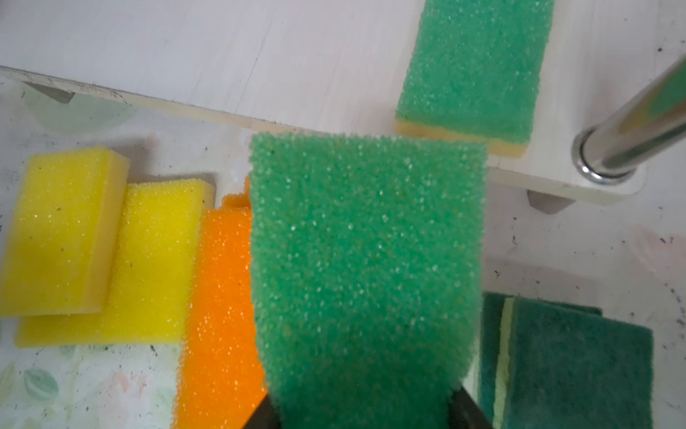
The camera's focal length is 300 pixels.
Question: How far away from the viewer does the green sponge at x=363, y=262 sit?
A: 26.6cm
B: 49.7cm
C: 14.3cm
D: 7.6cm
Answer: D

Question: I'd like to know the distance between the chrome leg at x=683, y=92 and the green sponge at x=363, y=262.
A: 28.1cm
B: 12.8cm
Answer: B

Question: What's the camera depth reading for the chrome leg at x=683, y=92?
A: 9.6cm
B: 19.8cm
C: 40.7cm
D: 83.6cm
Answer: A

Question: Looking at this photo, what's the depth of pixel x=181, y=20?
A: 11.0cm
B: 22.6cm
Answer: B

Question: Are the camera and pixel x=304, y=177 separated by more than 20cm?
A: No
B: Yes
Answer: A

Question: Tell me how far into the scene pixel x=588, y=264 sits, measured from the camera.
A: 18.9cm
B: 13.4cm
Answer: A

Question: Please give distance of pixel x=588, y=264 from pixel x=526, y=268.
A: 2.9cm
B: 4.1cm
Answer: B

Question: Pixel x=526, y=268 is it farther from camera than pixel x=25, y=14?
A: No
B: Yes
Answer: A

